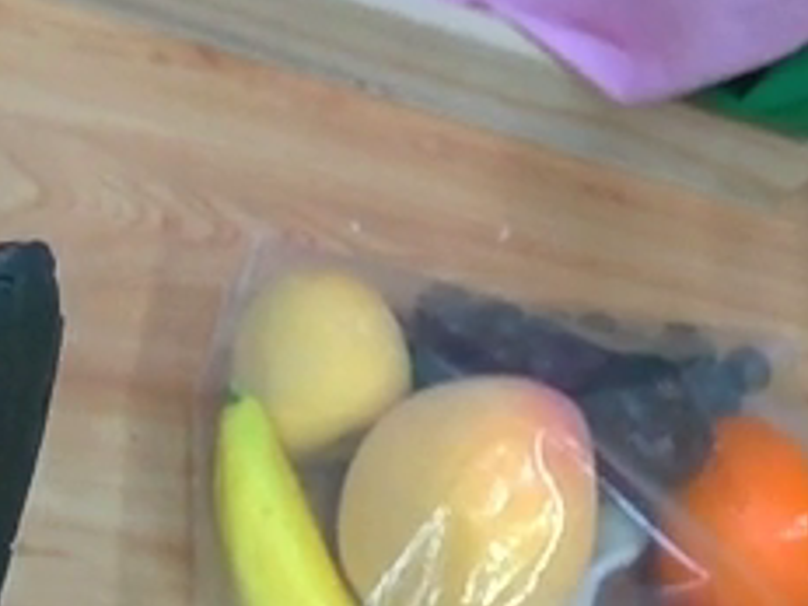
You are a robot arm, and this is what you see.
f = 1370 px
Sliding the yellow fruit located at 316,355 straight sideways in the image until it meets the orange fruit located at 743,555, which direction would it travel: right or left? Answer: Right.
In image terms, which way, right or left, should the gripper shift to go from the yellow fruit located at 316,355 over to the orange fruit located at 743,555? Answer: Right.
